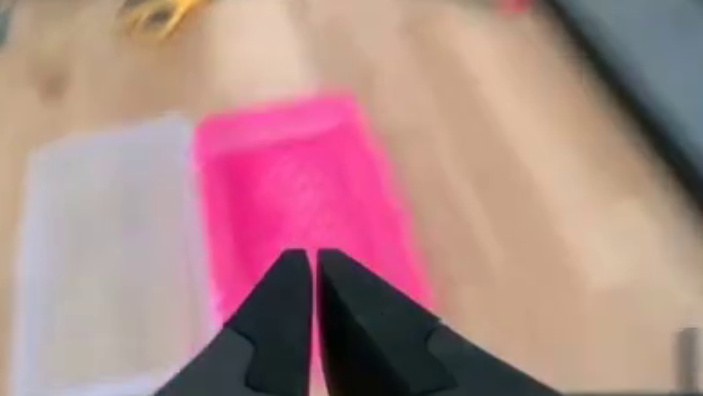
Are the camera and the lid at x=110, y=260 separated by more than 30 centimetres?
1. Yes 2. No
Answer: 1
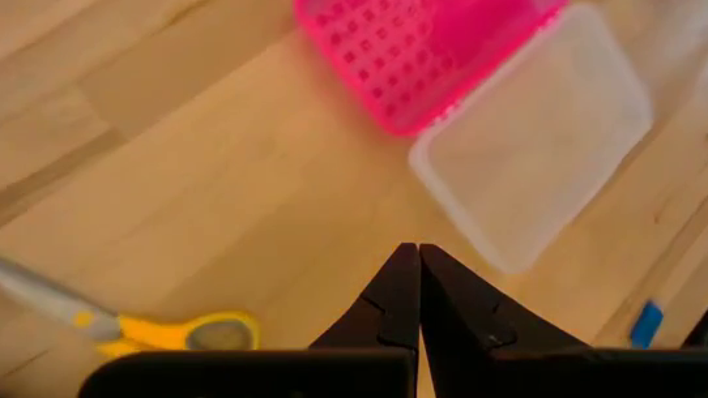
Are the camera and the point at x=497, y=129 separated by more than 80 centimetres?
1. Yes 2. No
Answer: 2
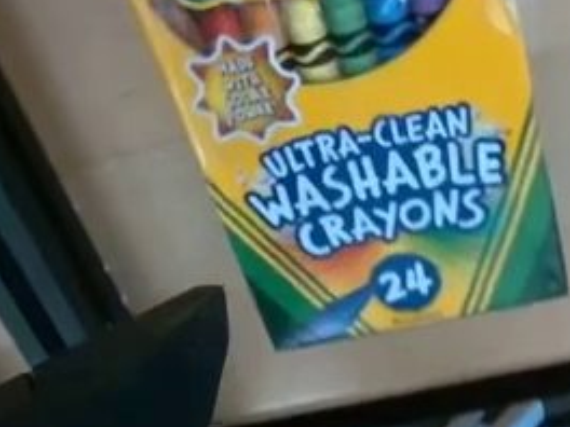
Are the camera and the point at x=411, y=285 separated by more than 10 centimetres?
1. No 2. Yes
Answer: 2
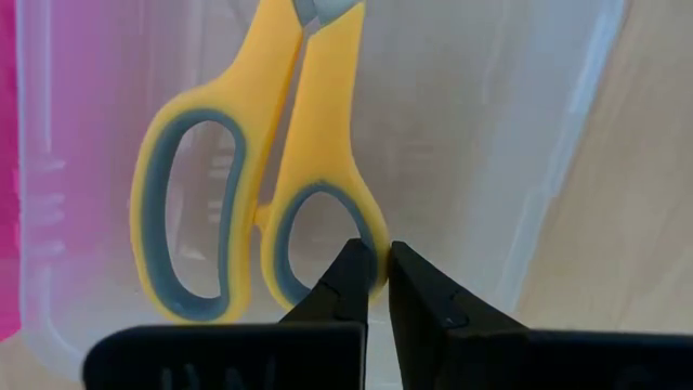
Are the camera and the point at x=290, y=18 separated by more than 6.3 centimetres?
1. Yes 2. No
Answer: 1
